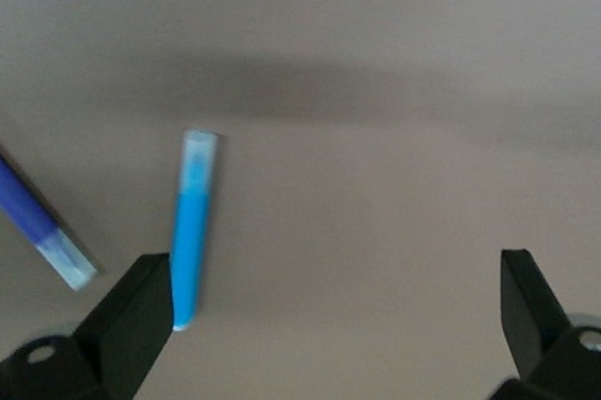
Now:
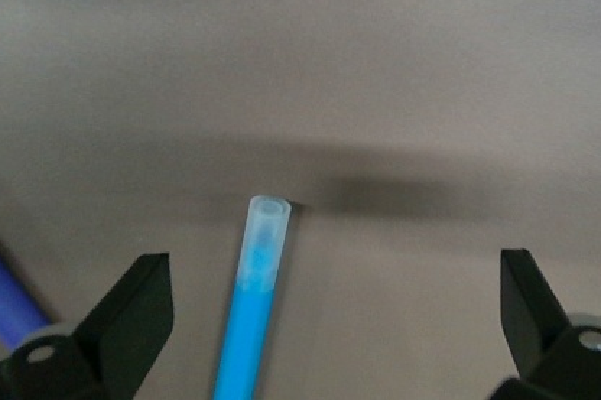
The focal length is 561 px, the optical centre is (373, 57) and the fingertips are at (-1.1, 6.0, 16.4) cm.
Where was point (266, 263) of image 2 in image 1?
[200, 175]
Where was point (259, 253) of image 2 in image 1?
[194, 169]
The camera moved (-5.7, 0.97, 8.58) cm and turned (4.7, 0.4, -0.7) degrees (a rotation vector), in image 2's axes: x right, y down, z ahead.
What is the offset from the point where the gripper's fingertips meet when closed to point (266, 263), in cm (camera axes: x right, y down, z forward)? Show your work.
Same point in image 1: (200, 175)
Lens distortion: small
Corrected for the turn = (200, 175) rotated by (-4.7, -0.4, 0.7) degrees = (190, 222)
Shift in x = 190 − 266 = -76 px
Pixels from centre = 190 − 373 = -183 px
Depth = (focal length × move right − pixels from centre × move ahead) ÷ shift = (561 × (-5.7) − (-183) × 8.58) ÷ (-76) = (-3197.7 − (-1570.14)) ÷ (-76) = -1627.56 ÷ (-76) = 21.4 cm
Right of the camera = (x − centre x) × depth ÷ focal length = (266 − 373) × 21.4 ÷ 561 = -4.1 cm
Down from the camera = (y − centre y) × depth ÷ focal length = (263 − 57) × 21.4 ÷ 561 = 7.9 cm
From the fingertips = (right, down, depth) − fingertips = (-4.1, 7.9, 21.4) − (-1.1, 6.0, 16.4) = (-3.0, 1.9, 5.0) cm
Would the fingertips close on that exact spot? no
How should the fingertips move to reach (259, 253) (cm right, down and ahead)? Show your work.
Same point in image 1: (194, 169)
Lens distortion: small
Corrected for the turn = (194, 169) rotated by (-4.7, -0.4, 0.7) degrees = (184, 216)
Shift in x = 184 − 259 = -75 px
Pixels from centre = 184 − 373 = -189 px
Depth = (focal length × move right − pixels from centre × move ahead) ÷ shift = (561 × (-5.7) − (-189) × 8.58) ÷ (-75) = (-3197.7 − (-1621.62)) ÷ (-75) = -1576.08 ÷ (-75) = 21.0 cm
Right of the camera = (x − centre x) × depth ÷ focal length = (259 − 373) × 21.0 ÷ 561 = -4.3 cm
Down from the camera = (y − centre y) × depth ÷ focal length = (253 − 57) × 21.0 ÷ 561 = 7.3 cm
From the fingertips = (right, down, depth) − fingertips = (-4.3, 7.3, 21.0) − (-1.1, 6.0, 16.4) = (-3.2, 1.3, 4.6) cm
Would the fingertips close on that exact spot? no
